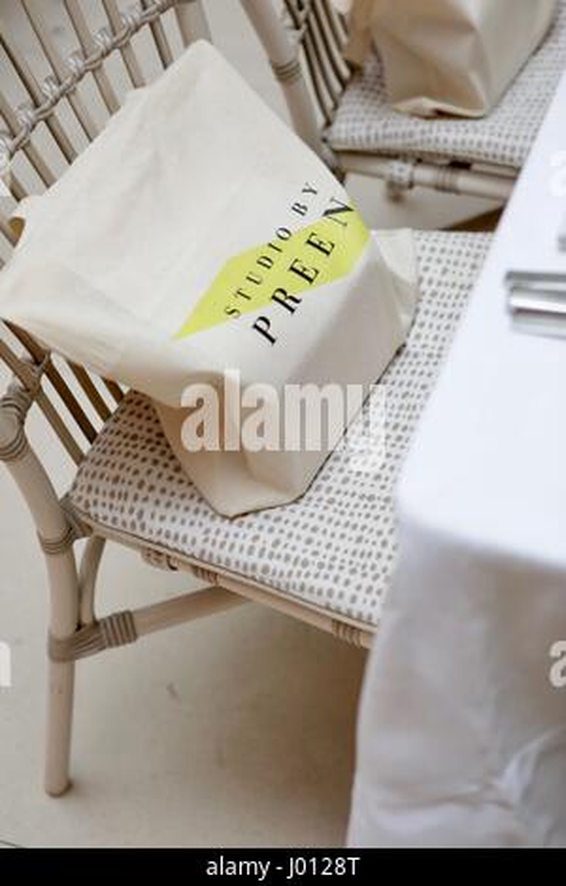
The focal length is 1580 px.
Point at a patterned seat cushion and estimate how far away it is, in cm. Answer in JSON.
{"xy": [338, 498], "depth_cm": 165.7}
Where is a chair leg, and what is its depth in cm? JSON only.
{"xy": [61, 670], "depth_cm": 186.5}
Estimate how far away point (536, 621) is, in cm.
134.3
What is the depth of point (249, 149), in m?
1.717
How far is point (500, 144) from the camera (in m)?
1.998
